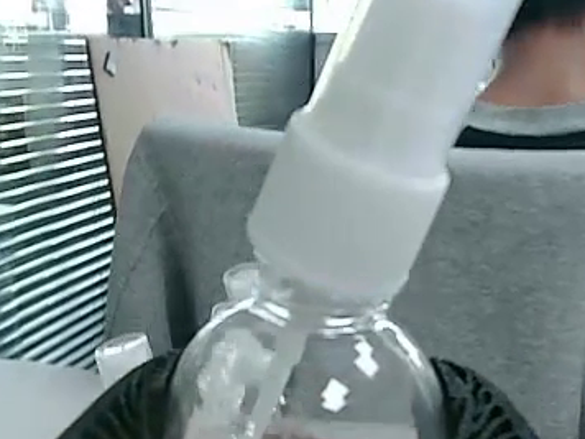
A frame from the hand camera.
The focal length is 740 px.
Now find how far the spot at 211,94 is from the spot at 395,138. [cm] 131.4
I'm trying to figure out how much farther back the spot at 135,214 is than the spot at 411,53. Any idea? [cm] 48.2
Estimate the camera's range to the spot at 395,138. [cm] 9.2
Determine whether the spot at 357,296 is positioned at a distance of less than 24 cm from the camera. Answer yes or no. yes
